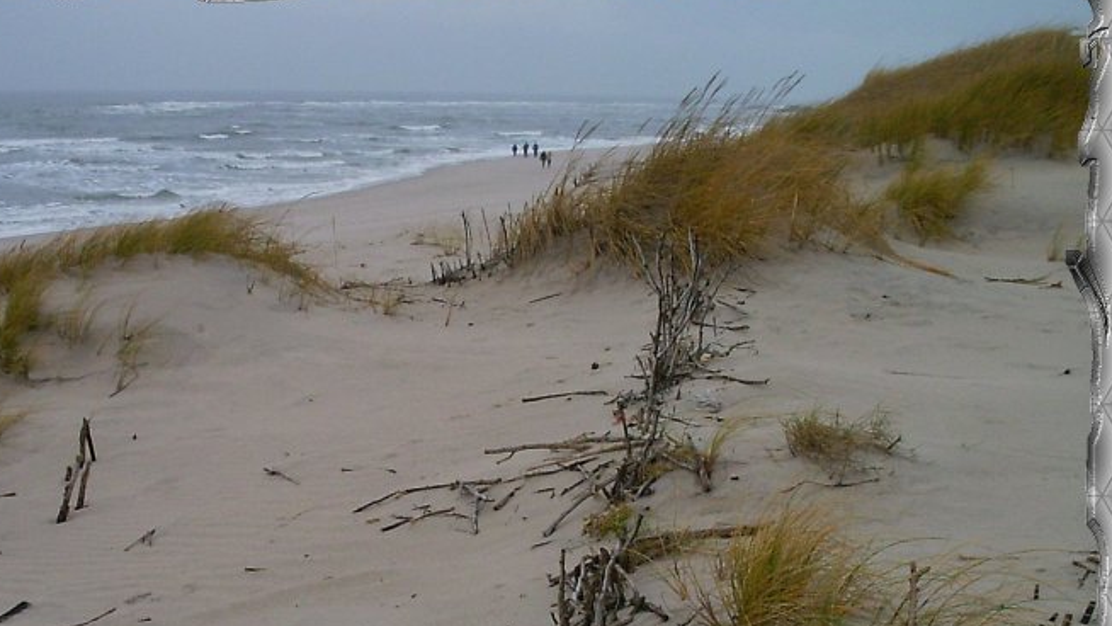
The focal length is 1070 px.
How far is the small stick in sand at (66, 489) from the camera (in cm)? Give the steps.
Endpoints: (72, 463), (61, 523)
True span ≈ 20.3 cm
Span in pixels = √((72 - 61)² + (523 - 463)²) = 61 px
Depth = focal length × true span / span in pixels = 1070 × 20.3 / 61 = 356.1 cm
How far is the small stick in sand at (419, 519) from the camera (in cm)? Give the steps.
Endpoints: (379, 528), (470, 515)
True span ≈ 28.4 cm
Span in pixels = √((470 - 379)² + (528 - 515)²) = 92 px
Depth = focal length × true span / span in pixels = 1070 × 28.4 / 92 = 330.3 cm
